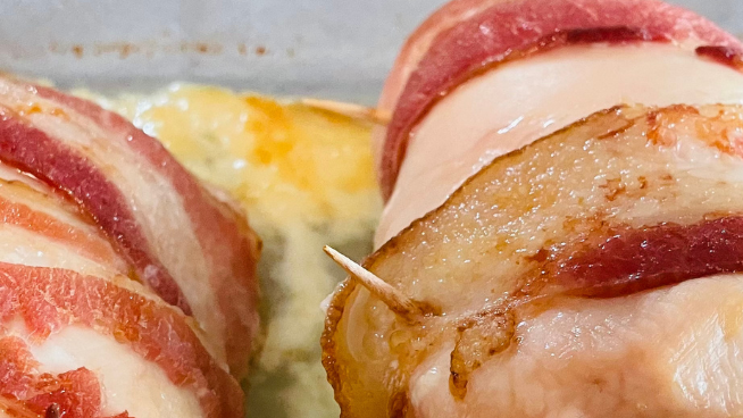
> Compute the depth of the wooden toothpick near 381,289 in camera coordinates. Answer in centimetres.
Its depth is about 22.5 centimetres.
